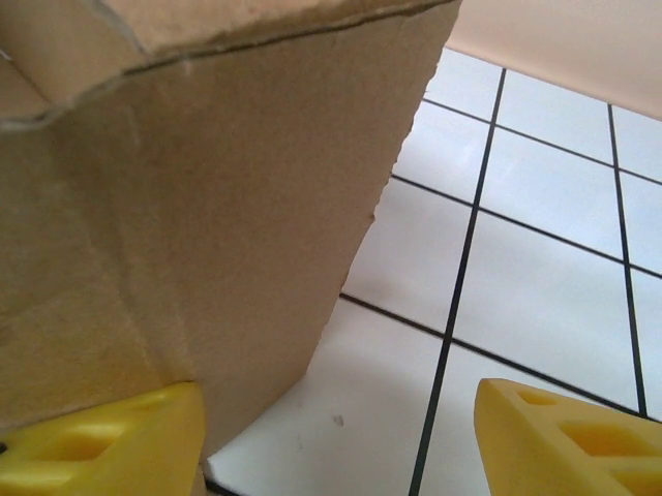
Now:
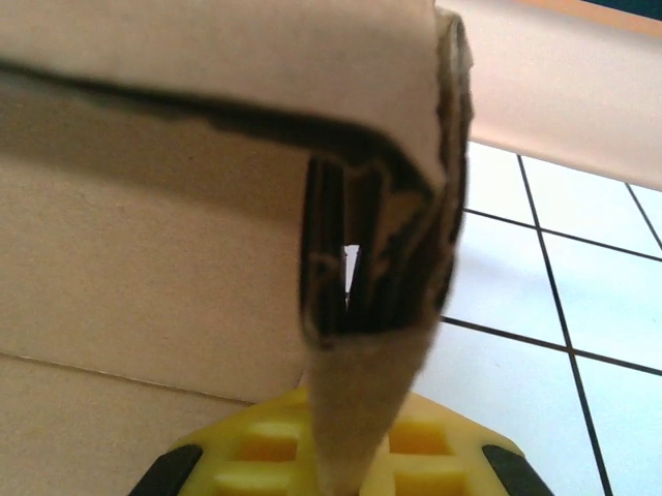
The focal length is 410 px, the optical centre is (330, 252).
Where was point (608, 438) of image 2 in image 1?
[647, 329]
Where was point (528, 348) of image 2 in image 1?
[587, 255]
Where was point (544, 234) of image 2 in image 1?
[621, 173]
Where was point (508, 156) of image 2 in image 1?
[598, 104]
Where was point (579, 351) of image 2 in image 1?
[635, 266]
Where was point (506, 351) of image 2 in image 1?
[567, 254]
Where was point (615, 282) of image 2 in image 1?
out of view
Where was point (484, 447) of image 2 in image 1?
on the gripper
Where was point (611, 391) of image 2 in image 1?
[658, 298]
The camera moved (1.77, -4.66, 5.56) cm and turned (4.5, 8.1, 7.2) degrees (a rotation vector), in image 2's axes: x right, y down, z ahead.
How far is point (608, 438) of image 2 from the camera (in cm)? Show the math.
In image 1: (647, 329)
Lens distortion: small
Corrected for the turn = (647, 329) rotated by (-4.5, -8.1, -7.2) degrees = (575, 320)
Parallax in y = 320 - 438 = -118 px
Pixels from centre = 320 - 252 = 68 px
Depth = (focal length * move down - pixels from centre * move ahead) / parallax = (410 * (-4.66) - 68 * 5.56) / (-118) = (-1910.6 - 378.08) / (-118) = -2288.68 / (-118) = 19.4 cm
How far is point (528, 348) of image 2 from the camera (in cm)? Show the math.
In image 1: (587, 255)
Lens distortion: small
Corrected for the turn = (587, 255) rotated by (-4.5, -8.1, -7.2) degrees = (513, 259)
Parallax in y = 259 - 348 = -89 px
Pixels from centre = 259 - 252 = 7 px
Depth = (focal length * move down - pixels from centre * move ahead) / parallax = (410 * (-4.66) - 7 * 5.56) / (-89) = (-1910.6 - 38.92) / (-89) = -1949.52 / (-89) = 21.9 cm
